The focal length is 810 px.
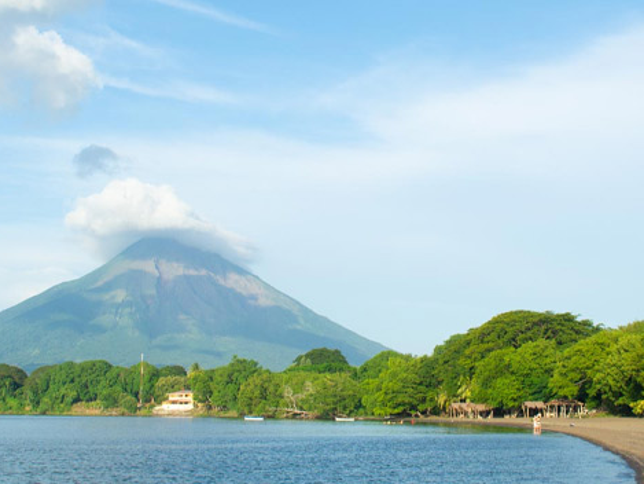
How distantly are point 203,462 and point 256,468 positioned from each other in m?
6.29

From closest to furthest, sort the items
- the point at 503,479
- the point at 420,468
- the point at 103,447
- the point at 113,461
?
the point at 503,479
the point at 420,468
the point at 113,461
the point at 103,447

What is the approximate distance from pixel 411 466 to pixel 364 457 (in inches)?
348

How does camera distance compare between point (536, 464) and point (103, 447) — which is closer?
point (536, 464)

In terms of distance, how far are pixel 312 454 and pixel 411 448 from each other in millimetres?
8501

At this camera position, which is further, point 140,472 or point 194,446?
point 194,446

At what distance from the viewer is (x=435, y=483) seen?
37.4m

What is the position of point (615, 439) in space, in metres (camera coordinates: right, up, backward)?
(22.42, -15.05, -60.60)

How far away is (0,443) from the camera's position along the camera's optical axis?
255ft

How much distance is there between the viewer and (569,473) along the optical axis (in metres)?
39.9

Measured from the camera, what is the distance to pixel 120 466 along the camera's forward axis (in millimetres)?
50501

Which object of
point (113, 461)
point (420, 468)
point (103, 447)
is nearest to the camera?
point (420, 468)

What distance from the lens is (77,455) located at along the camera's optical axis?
60288mm

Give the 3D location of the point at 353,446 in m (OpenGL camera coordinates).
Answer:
(2.67, -17.12, -67.80)

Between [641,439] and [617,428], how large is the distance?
18.1 metres

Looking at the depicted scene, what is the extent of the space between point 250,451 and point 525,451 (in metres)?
21.0

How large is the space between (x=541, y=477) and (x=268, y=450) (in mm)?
30452

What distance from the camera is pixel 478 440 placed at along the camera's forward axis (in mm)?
71419

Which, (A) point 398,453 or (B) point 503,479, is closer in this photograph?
(B) point 503,479

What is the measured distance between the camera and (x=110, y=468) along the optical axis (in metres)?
49.5

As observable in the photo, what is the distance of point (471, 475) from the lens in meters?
40.9

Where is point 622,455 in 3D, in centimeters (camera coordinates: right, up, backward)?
(1813, -1289, -4786)

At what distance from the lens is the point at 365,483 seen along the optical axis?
38190mm
